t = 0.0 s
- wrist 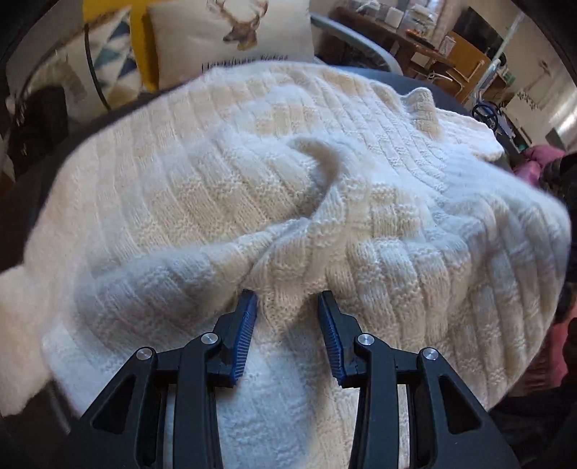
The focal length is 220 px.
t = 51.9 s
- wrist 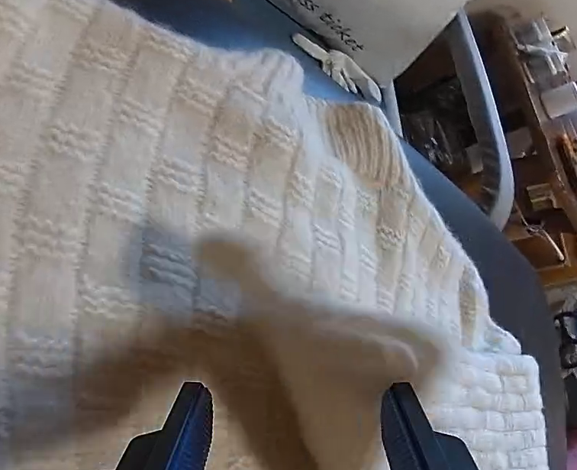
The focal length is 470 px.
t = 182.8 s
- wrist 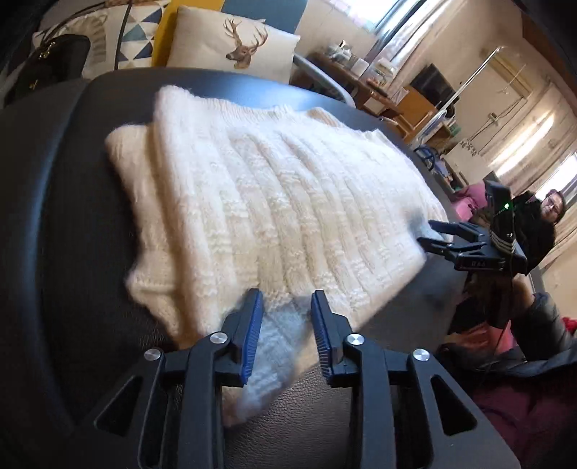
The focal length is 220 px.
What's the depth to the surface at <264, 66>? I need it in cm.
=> ~64 cm
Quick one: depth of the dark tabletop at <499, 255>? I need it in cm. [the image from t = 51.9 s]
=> ~49 cm
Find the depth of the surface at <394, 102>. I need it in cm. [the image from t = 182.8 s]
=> ~107 cm
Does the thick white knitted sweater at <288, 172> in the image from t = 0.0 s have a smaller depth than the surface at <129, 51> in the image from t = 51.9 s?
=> Yep
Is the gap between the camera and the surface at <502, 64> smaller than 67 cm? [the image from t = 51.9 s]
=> Nope
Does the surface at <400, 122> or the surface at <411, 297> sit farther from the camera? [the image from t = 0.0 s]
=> The surface at <400, 122>
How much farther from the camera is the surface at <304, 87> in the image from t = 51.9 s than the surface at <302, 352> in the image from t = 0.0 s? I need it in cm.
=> 13 cm
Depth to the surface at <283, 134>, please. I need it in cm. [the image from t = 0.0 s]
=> ~17 cm
